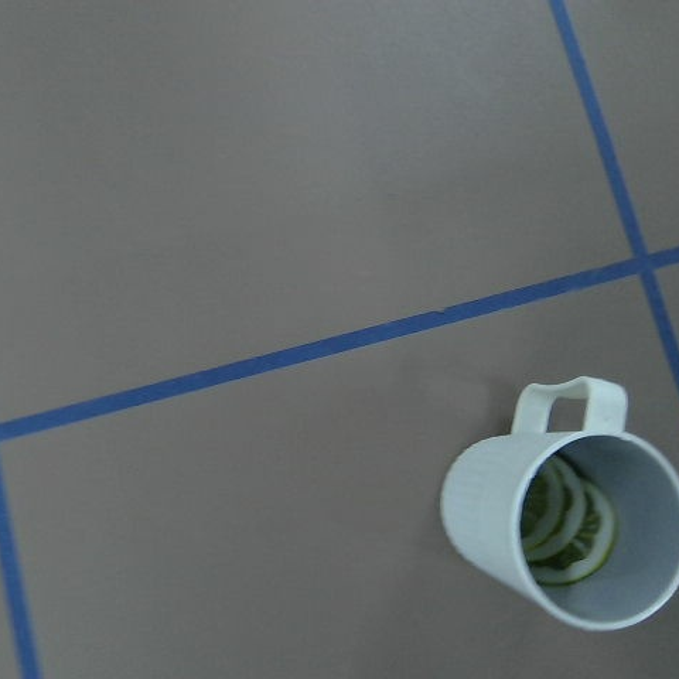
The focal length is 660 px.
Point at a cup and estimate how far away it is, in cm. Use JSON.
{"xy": [484, 488], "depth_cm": 32.6}
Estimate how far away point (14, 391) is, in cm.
36.9
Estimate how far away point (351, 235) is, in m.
0.396
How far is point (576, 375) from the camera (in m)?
0.397
